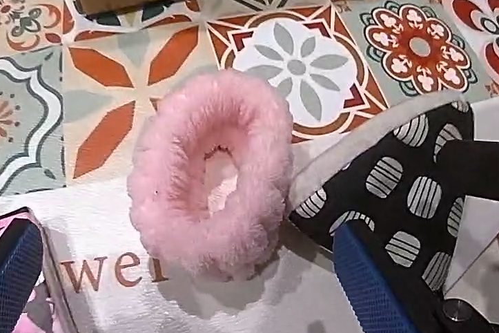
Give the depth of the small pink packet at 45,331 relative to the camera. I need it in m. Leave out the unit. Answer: 0.140
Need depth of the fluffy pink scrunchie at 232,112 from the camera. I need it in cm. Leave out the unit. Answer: 17.0
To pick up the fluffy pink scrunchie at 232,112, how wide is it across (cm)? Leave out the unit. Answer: 5.8
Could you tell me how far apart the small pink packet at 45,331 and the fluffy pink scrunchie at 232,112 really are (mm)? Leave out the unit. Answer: 114
